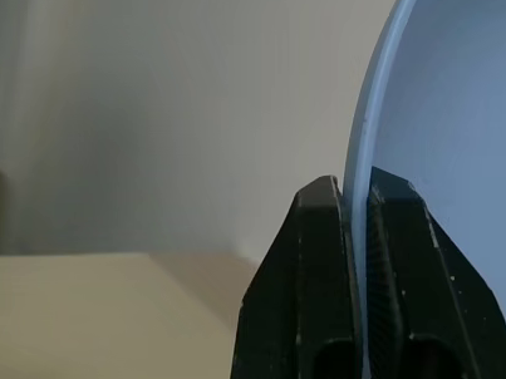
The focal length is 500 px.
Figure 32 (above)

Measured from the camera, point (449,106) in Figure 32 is 11.3 cm away.
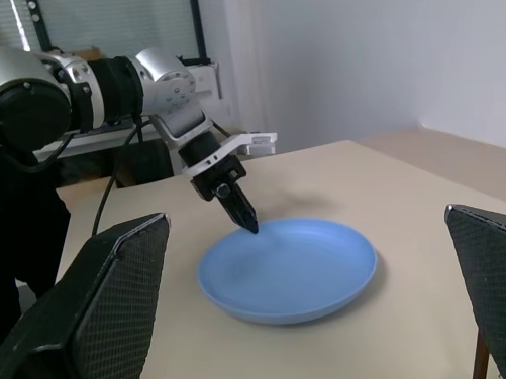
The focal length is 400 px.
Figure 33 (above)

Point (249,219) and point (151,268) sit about 41.7 cm from each other.
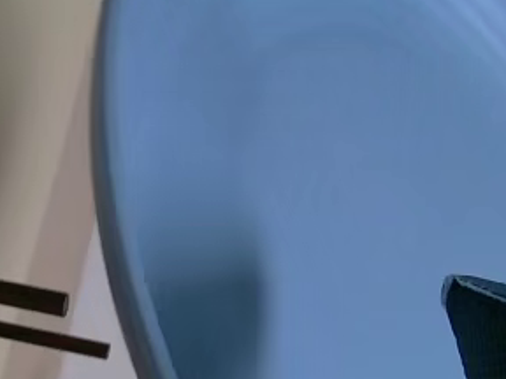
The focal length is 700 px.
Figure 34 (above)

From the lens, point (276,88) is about 15.0 cm away.
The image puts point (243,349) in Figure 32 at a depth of 6.3 cm.
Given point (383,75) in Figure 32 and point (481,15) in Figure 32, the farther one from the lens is point (481,15) in Figure 32.
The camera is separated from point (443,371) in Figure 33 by 28.6 cm.
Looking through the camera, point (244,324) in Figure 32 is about 6.5 cm away.
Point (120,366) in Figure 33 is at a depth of 7.0 cm.
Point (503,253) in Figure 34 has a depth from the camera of 18.9 cm.
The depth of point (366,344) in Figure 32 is 7.3 cm.
